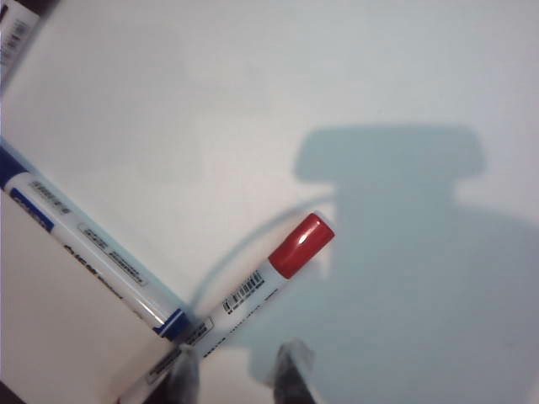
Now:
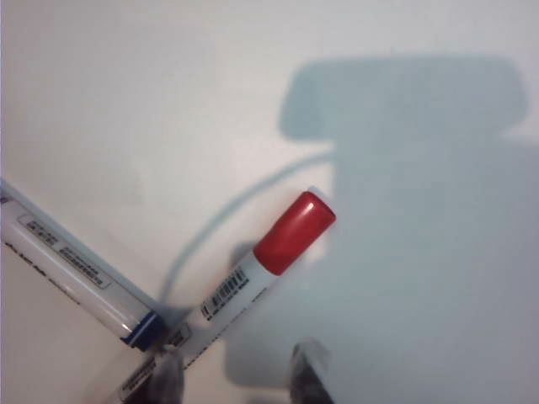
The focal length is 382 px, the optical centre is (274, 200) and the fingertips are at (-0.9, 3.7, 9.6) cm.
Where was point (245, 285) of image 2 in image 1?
[261, 285]
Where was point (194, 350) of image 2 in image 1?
[214, 340]
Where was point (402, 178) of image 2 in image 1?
[387, 211]
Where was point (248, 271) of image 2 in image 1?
[264, 274]
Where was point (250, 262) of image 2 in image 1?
[266, 267]
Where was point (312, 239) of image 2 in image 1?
[315, 250]
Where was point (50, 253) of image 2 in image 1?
[101, 256]
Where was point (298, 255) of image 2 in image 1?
[304, 263]
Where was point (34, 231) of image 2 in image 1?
[90, 237]
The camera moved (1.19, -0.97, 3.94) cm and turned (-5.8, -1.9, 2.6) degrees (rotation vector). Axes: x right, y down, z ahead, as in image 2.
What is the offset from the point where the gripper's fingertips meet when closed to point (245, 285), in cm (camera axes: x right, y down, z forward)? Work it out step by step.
Same point in image 1: (261, 285)
Lens distortion: small
Without the rotation = (261, 285) rotated by (5.8, 1.9, -2.6) degrees = (277, 245)
Shift in y = 245 − 285 = -40 px
Pixels from centre = 245 − 200 = 45 px
Depth = (focal length × move down − pixels from centre × move ahead) ÷ shift = (382 × (-0.97) − 45 × 3.94) ÷ (-40) = (-370.54 − 177.3) ÷ (-40) = -547.84 ÷ (-40) = 13.7 cm
Right of the camera = (x − centre x) × depth ÷ focal length = (245 − 274) × 13.7 ÷ 382 = -1.0 cm
Down from the camera = (y − centre y) × depth ÷ focal length = (285 − 200) × 13.7 ÷ 382 = 3.0 cm
Offset = (right, down, depth) − fingertips = (-1.0, 3.0, 13.7) − (-0.9, 3.7, 9.6) = (-0.1, -0.7, 4.1) cm
Is that point where the fingertips would close? no
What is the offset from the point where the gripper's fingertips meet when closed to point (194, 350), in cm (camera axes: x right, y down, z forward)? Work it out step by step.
Same point in image 1: (214, 340)
Lens distortion: small
Without the rotation = (214, 340) rotated by (5.8, 1.9, -2.6) degrees = (234, 299)
Shift in y = 299 − 350 = -51 px
Pixels from centre = 299 − 200 = 99 px
Depth = (focal length × move down − pixels from centre × move ahead) ÷ shift = (382 × (-0.97) − 99 × 3.94) ÷ (-51) = (-370.54 − 390.06) ÷ (-51) = -760.6 ÷ (-51) = 14.9 cm
Right of the camera = (x − centre x) × depth ÷ focal length = (194 − 274) × 14.9 ÷ 382 = -3.1 cm
Down from the camera = (y − centre y) × depth ÷ focal length = (350 − 200) × 14.9 ÷ 382 = 5.9 cm
Offset = (right, down, depth) − fingertips = (-3.1, 5.9, 14.9) − (-0.9, 3.7, 9.6) = (-2.2, 2.2, 5.3) cm
Is that point where the fingertips would close? no
